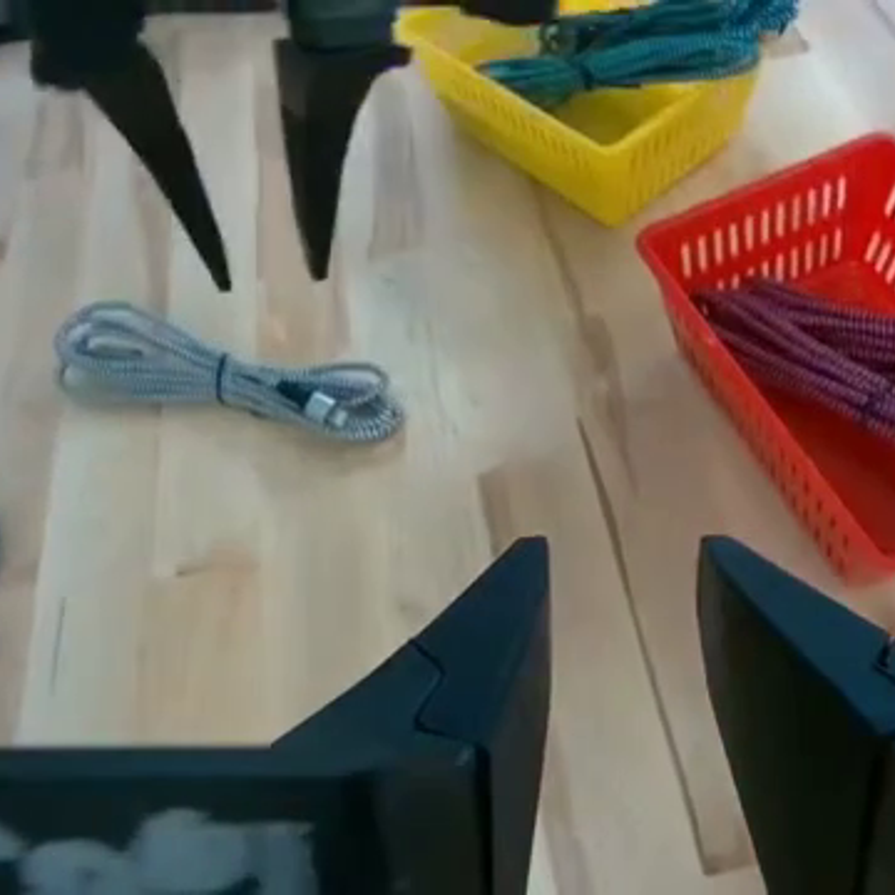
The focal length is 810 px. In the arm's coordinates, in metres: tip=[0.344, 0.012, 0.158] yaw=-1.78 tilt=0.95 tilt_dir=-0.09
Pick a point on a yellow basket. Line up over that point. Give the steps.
Yellow basket: at (632, 152)
Going straight down, the gripper lands at: (689, 798)
Offset right in the picture: about -0.002 m
Offset up in the picture: about 0.241 m
Picture right, in the arm's axes = (cos(yaw), sin(yaw)) = (cos(-1.78), sin(-1.78)) = (-0.208, -0.978)
Picture up, in the arm's axes = (-sin(yaw), cos(yaw)) = (0.978, -0.208)
Move = offset right * picture right + offset up * picture up = -0.002 * (-0.208, -0.978) + 0.241 * (0.978, -0.208) = (0.236, -0.048) m
New position = tip + move = (0.344, 0.012) + (0.236, -0.048) = (0.580, -0.036) m
Length of the move = sqrt(0.236^2 + (-0.048)^2) = 0.241 m
Lined up to begin with (within 0.02 m)? 0.241 >= 0.02, so no
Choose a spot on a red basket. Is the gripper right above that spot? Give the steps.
Red basket: at (853, 224)
Going straight down, the gripper lands at: (689, 798)
Offset right in the picture: about 0.084 m
Offset up in the picture: about 0.210 m
Picture right, in the arm's axes = (cos(yaw), sin(yaw)) = (cos(-1.78), sin(-1.78)) = (-0.208, -0.978)
Picture up, in the arm's axes = (-sin(yaw), cos(yaw)) = (0.978, -0.208)
Move = offset right * picture right + offset up * picture up = 0.084 * (-0.208, -0.978) + 0.210 * (0.978, -0.208) = (0.188, -0.126) m
New position = tip + move = (0.344, 0.012) + (0.188, -0.126) = (0.532, -0.114) m
Length of the move = sqrt(0.188^2 + (-0.126)^2) = 0.226 m
Lined up (within 0.02 m)? 0.226 >= 0.02, so no
